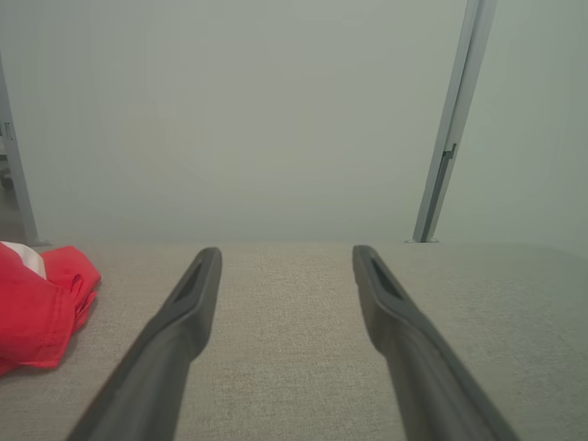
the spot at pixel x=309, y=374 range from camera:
0.271 metres
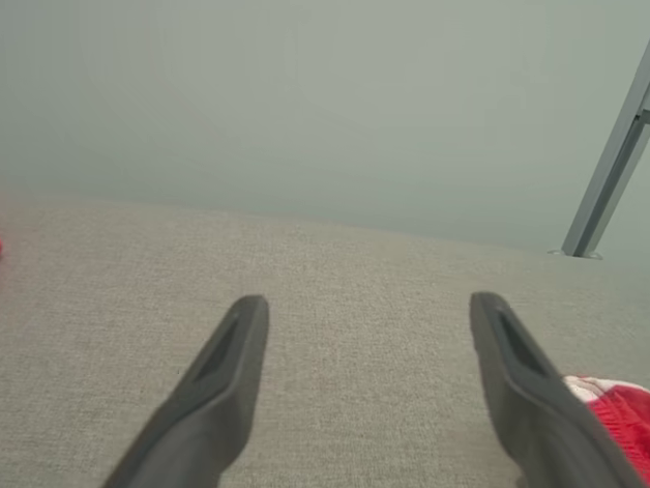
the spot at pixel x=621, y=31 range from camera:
0.665 metres
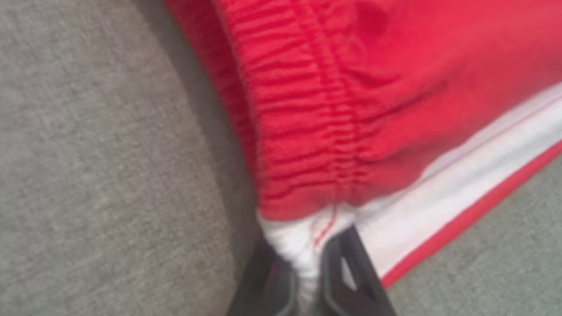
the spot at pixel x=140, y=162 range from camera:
0.105 metres
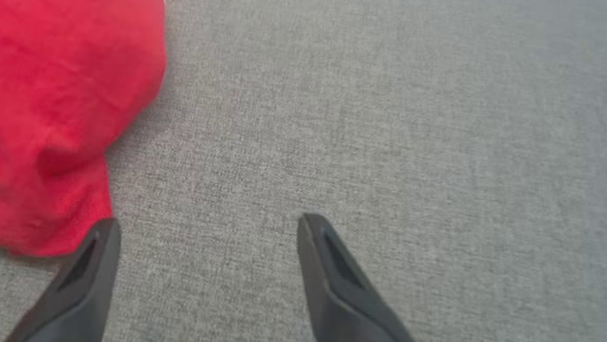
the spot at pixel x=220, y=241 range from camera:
0.135 metres
